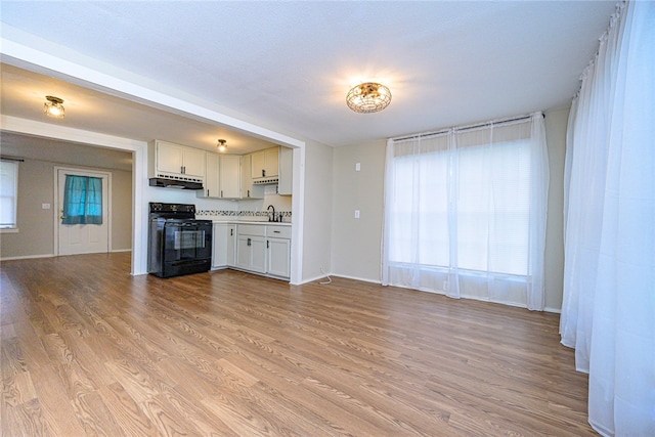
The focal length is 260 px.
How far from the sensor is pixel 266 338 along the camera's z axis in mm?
2223

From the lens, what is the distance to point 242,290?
3.65 meters

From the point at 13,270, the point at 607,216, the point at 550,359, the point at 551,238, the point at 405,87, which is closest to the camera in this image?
the point at 607,216

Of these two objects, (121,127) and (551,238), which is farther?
(121,127)

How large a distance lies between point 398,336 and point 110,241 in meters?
7.88

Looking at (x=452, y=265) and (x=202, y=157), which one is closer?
(x=452, y=265)

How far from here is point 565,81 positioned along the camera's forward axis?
90.8 inches

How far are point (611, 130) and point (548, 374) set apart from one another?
1559 mm

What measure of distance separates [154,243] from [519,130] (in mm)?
5456

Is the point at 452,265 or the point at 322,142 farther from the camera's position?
the point at 322,142

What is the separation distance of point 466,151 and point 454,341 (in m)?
2.34

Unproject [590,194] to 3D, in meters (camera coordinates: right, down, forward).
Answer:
(1.79, -0.16, 1.80)

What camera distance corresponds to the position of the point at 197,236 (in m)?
4.57

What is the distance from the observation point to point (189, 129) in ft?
12.2

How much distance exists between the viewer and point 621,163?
118 cm

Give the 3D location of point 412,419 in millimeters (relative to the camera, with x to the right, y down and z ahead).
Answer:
(439, 1031, 1361)

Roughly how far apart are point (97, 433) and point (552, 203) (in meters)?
4.13

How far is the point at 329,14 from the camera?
5.10 feet

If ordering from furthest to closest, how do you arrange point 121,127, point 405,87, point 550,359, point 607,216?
point 121,127 → point 405,87 → point 550,359 → point 607,216

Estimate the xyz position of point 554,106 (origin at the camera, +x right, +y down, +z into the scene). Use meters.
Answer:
(2.45, -1.20, 2.86)

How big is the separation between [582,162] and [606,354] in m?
1.51

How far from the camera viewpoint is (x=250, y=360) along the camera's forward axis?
1871 mm

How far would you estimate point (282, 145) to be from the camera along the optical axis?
4059 mm
